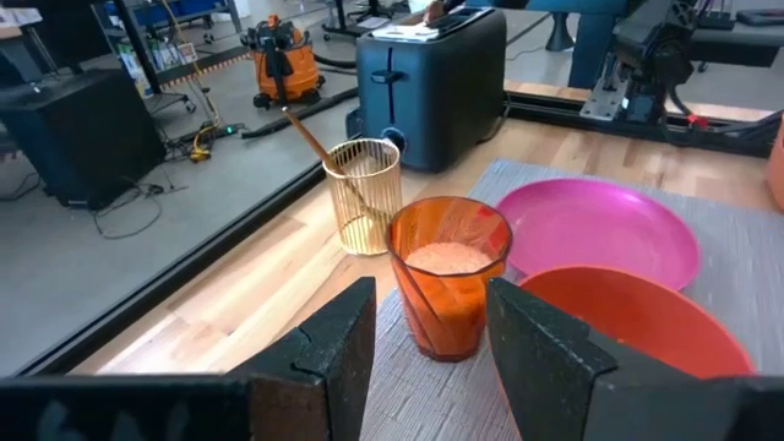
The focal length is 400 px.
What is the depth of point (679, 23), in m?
0.51
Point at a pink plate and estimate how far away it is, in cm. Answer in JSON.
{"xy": [586, 222], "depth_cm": 44.1}
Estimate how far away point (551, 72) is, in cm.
335.1
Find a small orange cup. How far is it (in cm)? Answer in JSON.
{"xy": [439, 219], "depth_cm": 32.2}
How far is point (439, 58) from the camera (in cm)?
46.3
